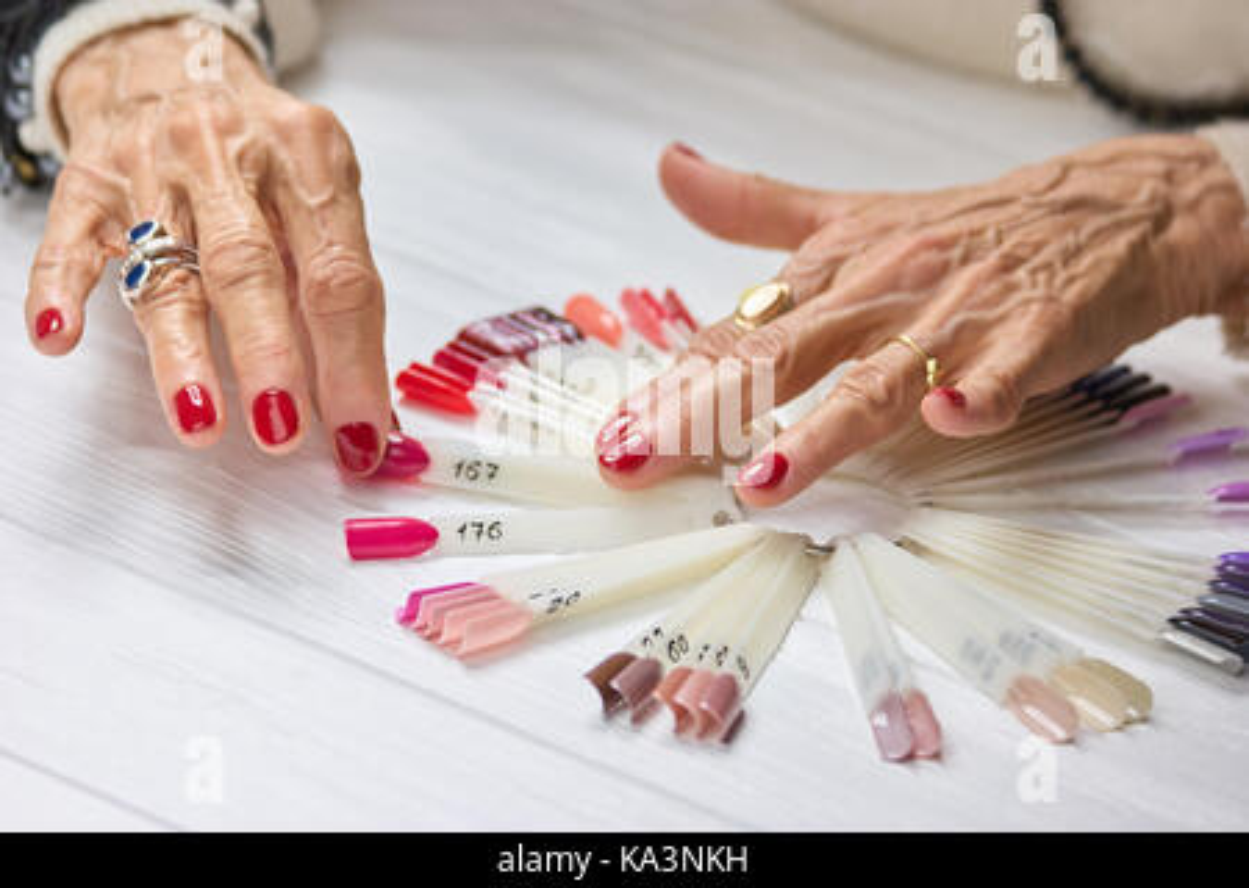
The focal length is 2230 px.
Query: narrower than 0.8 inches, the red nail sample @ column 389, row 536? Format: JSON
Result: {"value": true}
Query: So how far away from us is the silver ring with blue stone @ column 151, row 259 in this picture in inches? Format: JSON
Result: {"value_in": 25.0}
